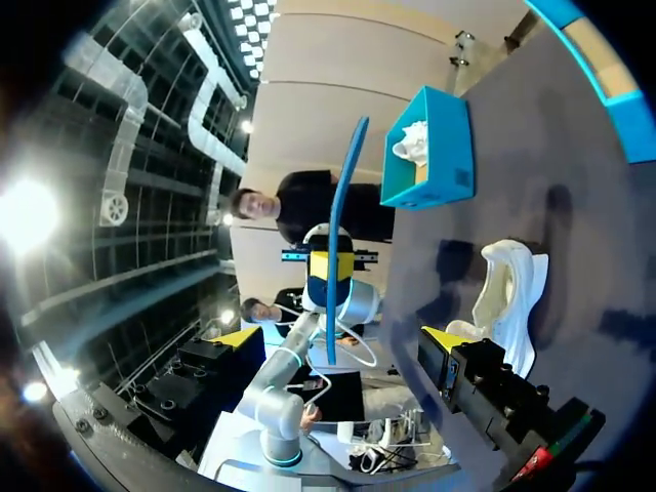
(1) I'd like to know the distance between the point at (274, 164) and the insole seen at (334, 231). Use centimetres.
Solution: 191.3
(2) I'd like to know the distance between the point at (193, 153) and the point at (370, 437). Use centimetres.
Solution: 608.3
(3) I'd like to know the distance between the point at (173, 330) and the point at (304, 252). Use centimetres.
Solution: 599.6
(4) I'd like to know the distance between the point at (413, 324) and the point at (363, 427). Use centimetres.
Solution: 215.9
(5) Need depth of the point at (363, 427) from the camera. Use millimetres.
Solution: 1906
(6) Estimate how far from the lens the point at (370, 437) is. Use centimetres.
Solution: 146.0
